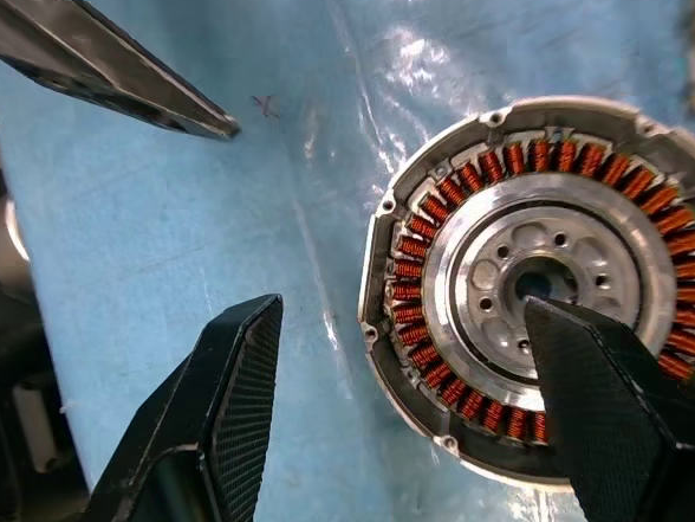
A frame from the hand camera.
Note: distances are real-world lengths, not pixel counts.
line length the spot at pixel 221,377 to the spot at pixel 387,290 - 7.6cm
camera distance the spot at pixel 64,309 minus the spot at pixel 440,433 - 6.6cm
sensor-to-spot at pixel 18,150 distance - 19.6cm
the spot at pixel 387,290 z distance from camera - 13.6cm
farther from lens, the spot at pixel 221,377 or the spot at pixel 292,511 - The spot at pixel 292,511
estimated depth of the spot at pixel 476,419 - 12.8cm
